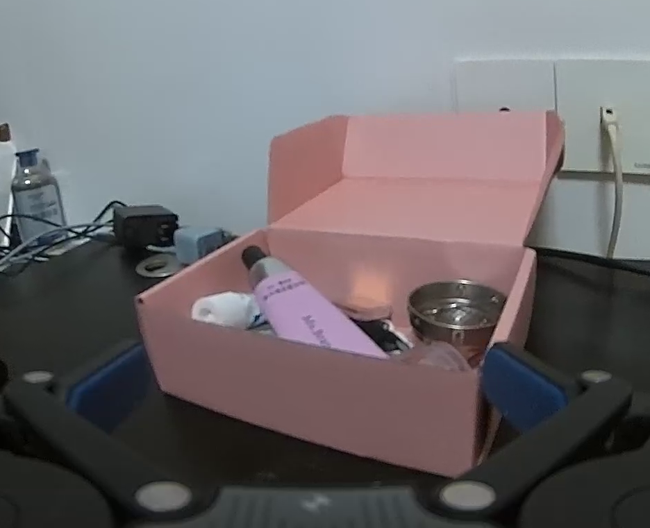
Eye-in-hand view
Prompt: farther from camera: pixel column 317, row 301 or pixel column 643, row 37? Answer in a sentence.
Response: Of the two, pixel column 317, row 301 and pixel column 643, row 37, the farther is pixel column 643, row 37.

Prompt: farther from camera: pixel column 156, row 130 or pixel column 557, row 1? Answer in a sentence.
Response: Of the two, pixel column 156, row 130 and pixel column 557, row 1, the farther is pixel column 156, row 130.

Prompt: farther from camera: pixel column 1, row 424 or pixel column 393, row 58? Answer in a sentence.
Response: Of the two, pixel column 1, row 424 and pixel column 393, row 58, the farther is pixel column 393, row 58.

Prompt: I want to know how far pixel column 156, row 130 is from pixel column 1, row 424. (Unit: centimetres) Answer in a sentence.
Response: The estimated distance from pixel column 1, row 424 to pixel column 156, row 130 is 53.7 centimeters.

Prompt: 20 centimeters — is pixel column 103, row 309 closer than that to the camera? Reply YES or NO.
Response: NO

